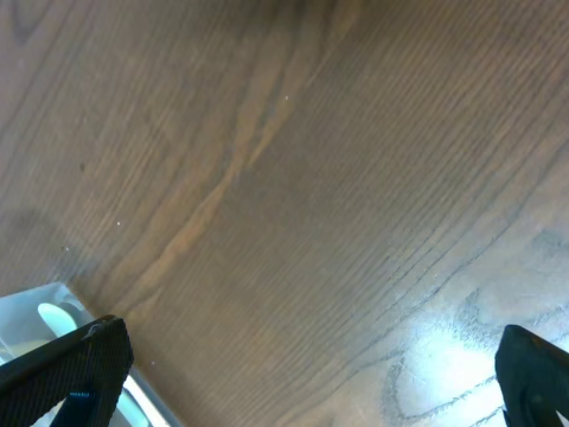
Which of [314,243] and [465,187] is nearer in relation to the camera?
[465,187]

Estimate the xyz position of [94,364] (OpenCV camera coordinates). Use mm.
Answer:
(-41, 33, 86)

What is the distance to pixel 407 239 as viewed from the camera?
0.868 ft

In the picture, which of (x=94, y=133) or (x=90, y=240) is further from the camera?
(x=90, y=240)

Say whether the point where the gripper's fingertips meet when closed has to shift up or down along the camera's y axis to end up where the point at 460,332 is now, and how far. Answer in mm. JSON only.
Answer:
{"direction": "down", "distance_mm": 49}

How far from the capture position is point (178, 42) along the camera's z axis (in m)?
0.307

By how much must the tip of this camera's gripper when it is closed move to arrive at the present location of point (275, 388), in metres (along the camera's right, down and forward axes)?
(-0.013, 0.114, 0.233)

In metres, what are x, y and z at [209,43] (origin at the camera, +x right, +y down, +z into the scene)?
(-0.057, -0.130, 0.297)

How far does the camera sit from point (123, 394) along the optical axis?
0.384 m

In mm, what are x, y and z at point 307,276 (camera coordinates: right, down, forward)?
(19, 49, 299)

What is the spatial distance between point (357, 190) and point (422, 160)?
0.049 metres

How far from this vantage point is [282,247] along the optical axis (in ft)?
0.993

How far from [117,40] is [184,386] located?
31.3cm

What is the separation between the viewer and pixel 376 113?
0.258m

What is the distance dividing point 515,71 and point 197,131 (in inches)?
9.03

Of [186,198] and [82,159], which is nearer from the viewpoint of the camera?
[186,198]

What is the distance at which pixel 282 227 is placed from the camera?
0.300 meters

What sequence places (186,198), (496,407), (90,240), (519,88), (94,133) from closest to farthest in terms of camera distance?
(519,88)
(496,407)
(186,198)
(94,133)
(90,240)

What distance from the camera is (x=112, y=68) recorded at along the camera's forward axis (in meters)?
0.336

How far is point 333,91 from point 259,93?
58 millimetres

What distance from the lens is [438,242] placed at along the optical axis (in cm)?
25.7

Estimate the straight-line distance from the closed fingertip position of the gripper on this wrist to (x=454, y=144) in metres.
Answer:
0.198

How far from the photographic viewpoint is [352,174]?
27.2 centimetres

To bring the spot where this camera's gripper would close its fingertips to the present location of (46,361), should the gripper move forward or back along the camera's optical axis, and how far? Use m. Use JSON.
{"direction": "back", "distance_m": 0.019}

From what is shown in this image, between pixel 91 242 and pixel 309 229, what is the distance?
0.732 ft

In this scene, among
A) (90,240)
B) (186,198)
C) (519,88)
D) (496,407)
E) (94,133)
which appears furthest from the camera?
(90,240)

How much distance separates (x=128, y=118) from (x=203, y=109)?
0.076m
